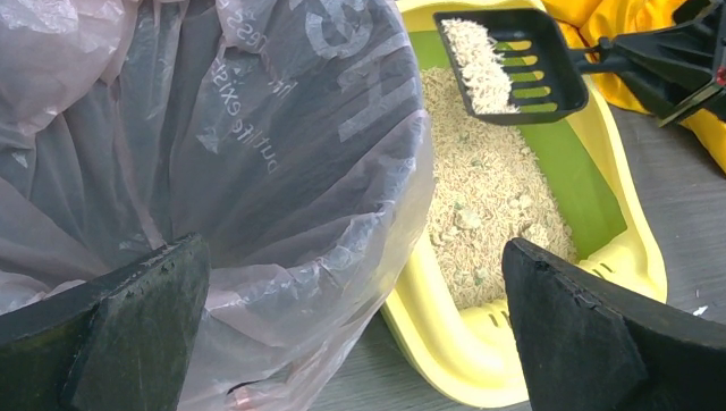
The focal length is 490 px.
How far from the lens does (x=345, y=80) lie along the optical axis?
0.255 metres

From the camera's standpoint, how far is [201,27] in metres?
0.281

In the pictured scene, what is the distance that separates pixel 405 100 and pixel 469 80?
0.159 meters

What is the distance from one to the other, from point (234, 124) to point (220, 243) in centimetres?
11.2

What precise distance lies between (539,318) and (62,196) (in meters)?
0.289

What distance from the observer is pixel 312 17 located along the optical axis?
257mm

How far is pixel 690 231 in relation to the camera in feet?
1.995

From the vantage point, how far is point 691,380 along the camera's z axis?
0.065 m

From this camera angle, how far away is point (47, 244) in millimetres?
238

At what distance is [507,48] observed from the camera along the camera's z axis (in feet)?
1.304

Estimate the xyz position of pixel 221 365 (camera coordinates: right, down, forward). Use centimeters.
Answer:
(-5.3, 6.0, 18.6)

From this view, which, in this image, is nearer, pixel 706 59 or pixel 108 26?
pixel 108 26

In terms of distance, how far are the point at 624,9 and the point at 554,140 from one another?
24.5cm

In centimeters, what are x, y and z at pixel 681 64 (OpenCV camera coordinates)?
(25.9, -11.5, 39.1)

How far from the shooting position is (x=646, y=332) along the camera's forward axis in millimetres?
76

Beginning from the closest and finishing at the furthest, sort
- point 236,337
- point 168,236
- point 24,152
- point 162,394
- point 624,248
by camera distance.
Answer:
point 162,394 < point 236,337 < point 24,152 < point 168,236 < point 624,248

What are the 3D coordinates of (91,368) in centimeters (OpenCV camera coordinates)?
(-4.7, 2.8, 8.6)

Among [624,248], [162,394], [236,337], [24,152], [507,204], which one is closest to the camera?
[162,394]

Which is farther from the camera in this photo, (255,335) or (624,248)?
(624,248)

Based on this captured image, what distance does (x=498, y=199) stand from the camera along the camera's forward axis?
518mm

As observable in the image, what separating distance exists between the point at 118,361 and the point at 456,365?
0.955 feet

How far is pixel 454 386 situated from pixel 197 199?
0.224 metres
